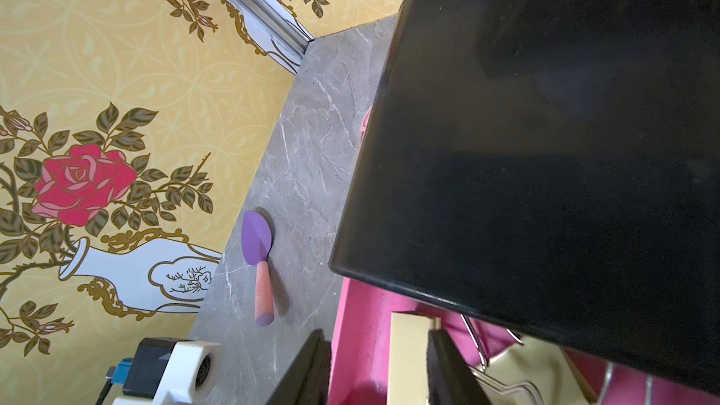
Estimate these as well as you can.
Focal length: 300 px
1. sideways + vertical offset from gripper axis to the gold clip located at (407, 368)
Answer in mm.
19 right; 74 down
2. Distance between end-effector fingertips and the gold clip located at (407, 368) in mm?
86
